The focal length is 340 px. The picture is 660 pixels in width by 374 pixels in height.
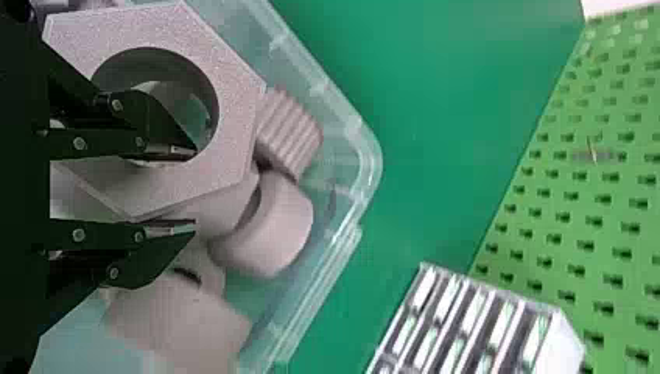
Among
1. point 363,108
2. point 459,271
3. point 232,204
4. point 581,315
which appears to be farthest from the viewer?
point 459,271

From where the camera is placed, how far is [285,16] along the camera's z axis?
1.307 feet

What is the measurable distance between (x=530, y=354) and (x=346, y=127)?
1.199 feet

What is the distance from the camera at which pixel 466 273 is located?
0.689 m

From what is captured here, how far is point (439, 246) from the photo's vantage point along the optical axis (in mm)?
624

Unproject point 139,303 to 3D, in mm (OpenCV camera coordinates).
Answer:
(-126, 74, 220)

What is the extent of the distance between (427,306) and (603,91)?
64.4cm

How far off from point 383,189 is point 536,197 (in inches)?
15.20

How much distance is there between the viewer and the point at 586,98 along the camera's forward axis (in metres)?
0.759

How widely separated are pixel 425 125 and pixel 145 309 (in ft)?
1.586

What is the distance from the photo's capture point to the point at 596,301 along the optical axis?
0.528 m

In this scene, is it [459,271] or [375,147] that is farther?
[459,271]

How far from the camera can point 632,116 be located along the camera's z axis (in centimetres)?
66.7

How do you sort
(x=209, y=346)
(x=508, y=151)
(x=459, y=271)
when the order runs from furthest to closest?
(x=508, y=151) > (x=459, y=271) > (x=209, y=346)

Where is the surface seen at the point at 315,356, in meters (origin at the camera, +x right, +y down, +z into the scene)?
(-0.023, 0.237, 0.479)

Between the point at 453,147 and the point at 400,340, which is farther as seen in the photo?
the point at 453,147

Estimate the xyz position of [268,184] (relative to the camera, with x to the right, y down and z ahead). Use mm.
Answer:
(-57, -5, 304)

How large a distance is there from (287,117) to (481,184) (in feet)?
1.741

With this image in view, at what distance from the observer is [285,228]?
292mm

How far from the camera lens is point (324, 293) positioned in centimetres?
29.9

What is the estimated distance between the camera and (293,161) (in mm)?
298

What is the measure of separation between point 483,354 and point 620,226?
1.163 ft

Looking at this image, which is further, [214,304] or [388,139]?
[388,139]
